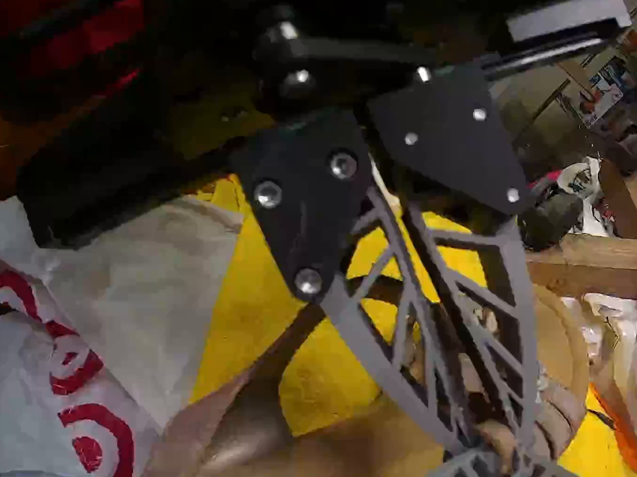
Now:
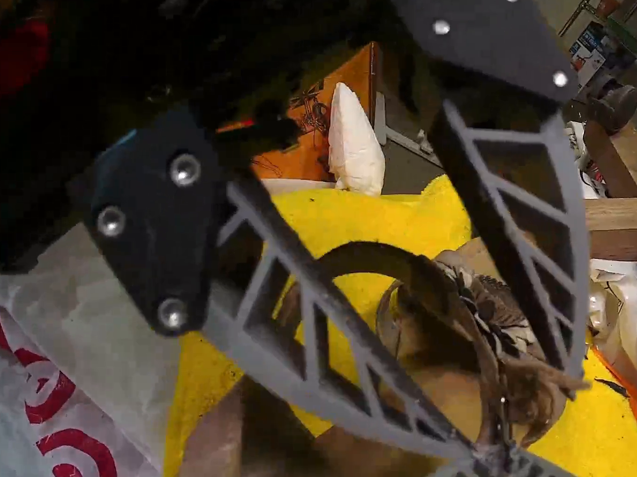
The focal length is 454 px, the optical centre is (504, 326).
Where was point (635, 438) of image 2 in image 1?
[618, 469]
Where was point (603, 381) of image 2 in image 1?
[593, 411]
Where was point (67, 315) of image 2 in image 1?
[99, 296]
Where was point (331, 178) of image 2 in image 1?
hidden
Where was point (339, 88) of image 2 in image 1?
hidden
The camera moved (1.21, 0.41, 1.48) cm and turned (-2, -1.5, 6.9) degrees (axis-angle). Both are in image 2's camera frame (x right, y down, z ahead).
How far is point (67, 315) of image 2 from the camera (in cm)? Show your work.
Match in image 1: (99, 296)
Lens distortion: too large to triangulate
Depth by eye ≈ 15.4 cm
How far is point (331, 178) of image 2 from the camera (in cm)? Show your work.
Match in image 1: hidden, so can't triangulate
Depth by eye ≈ 36.8 cm
